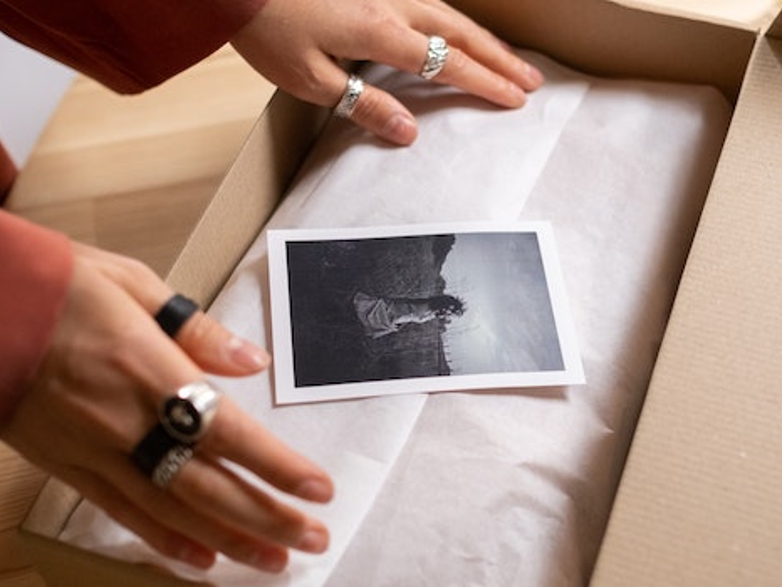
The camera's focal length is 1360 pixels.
how far away is the black and white photograph @ (418, 311) from the camera in this shot
a: 564 centimetres
b: 67 centimetres
c: 136 centimetres
d: 277 centimetres

b

Please compute the straight-line distance between the point at (715, 284) and the black and white photograph @ (418, 311).
a: 44 centimetres
b: 9 centimetres
c: 15 centimetres
d: 26 centimetres

c

How far apart are the point at (729, 327) and the point at (640, 208) in real space, point to point?
a: 26 centimetres
b: 15 centimetres

b

